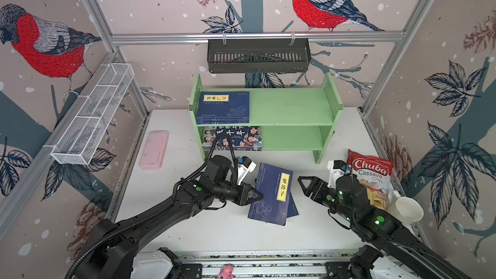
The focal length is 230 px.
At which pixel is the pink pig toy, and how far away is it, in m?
(226, 274), 0.733 m
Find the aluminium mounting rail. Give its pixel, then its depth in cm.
(299, 273), 76.0 cm
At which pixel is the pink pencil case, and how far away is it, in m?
(156, 142), 1.071 m
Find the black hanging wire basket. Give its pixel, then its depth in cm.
(232, 56), 107.7 cm
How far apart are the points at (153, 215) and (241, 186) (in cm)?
28.1
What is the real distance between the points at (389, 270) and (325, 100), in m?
0.57
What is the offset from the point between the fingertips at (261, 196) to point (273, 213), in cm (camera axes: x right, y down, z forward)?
3.6, 5.2, -1.1
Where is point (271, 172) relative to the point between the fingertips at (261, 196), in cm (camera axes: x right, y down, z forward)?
3.4, -7.9, 0.9
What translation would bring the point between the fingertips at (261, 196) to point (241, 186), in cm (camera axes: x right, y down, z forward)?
-6.8, -4.9, -6.6
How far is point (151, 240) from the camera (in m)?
0.49
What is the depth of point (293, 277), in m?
0.75
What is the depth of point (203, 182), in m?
0.65
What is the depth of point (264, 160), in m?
1.03
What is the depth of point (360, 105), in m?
1.24
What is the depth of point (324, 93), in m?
0.91
